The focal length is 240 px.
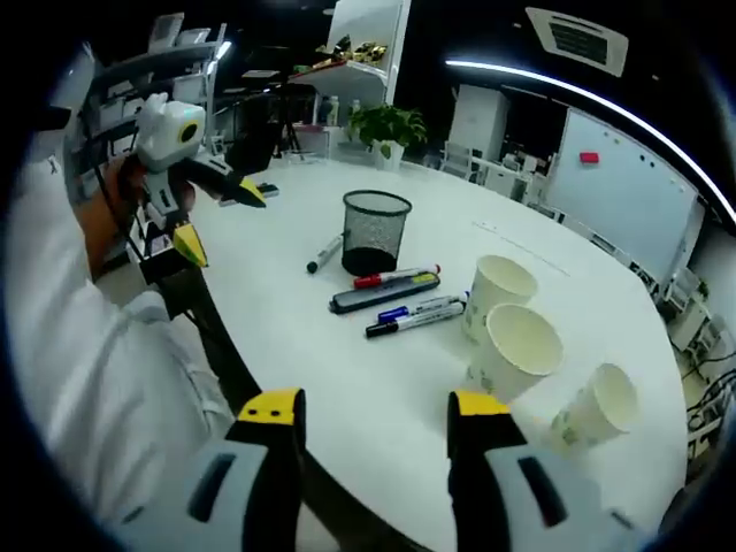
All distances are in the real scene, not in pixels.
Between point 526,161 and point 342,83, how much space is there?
467.2 cm

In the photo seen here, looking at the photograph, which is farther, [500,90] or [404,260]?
[500,90]

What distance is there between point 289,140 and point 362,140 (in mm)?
391

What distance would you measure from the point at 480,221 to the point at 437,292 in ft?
1.261

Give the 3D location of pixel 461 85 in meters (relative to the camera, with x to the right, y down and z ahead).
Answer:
(1.930, -4.429, 4.081)

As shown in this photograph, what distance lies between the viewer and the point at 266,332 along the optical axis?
0.734 ft

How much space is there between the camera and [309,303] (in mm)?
272

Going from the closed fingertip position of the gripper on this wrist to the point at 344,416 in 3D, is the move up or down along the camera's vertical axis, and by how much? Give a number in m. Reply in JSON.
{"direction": "down", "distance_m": 0.056}

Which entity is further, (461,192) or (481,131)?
(481,131)

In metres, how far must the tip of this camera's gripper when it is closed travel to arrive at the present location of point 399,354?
0.106

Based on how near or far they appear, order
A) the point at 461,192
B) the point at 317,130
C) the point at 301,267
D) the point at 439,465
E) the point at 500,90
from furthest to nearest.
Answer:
the point at 500,90 > the point at 317,130 > the point at 461,192 > the point at 301,267 > the point at 439,465

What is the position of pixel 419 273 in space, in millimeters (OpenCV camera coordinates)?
(56, -5, 330)

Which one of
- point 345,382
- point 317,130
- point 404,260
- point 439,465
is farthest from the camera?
point 317,130

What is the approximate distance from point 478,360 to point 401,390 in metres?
0.073

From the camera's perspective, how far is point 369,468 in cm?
13.5

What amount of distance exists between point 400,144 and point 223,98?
6.187 meters

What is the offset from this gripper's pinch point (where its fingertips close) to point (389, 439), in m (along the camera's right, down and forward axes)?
(-0.003, 0.071, 0.029)

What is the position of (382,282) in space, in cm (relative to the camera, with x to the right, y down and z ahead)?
(0.5, 0.7, 30.8)

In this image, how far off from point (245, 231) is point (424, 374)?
38.1 centimetres

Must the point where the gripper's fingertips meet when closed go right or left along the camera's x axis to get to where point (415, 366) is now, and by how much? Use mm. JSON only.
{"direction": "right", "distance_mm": 25}

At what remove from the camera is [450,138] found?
4.900 m

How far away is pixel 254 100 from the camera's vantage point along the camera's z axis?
14.064 ft

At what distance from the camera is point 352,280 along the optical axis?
1.049ft

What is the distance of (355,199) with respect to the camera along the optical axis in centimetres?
32.3

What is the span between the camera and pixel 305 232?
0.415 metres

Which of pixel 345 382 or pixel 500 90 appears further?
pixel 500 90

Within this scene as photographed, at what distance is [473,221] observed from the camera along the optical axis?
0.591 m
